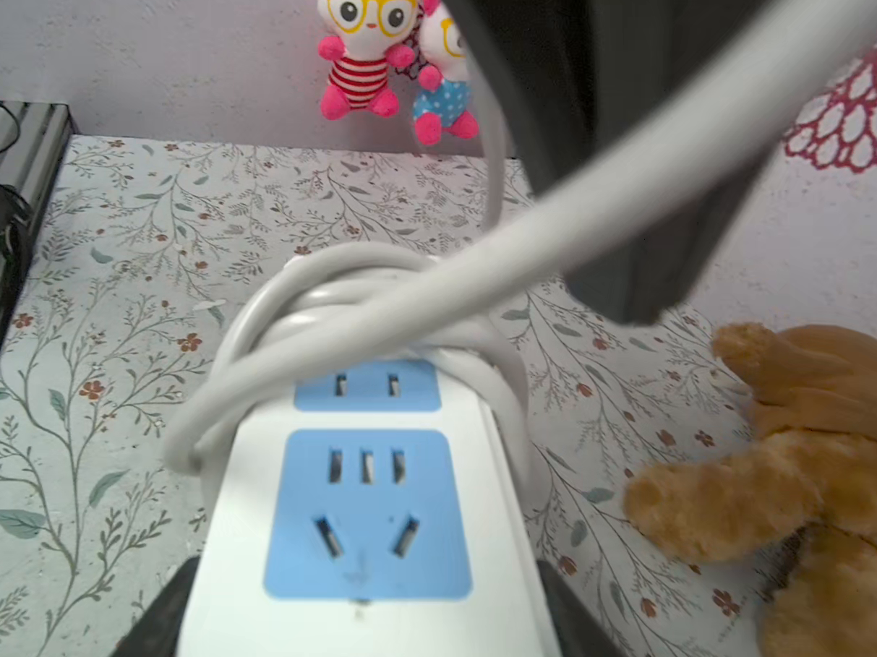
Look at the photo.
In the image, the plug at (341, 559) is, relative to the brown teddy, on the left.
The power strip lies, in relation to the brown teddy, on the left side of it in the image.
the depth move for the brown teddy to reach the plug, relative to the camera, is closer
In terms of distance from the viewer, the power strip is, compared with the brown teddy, closer.
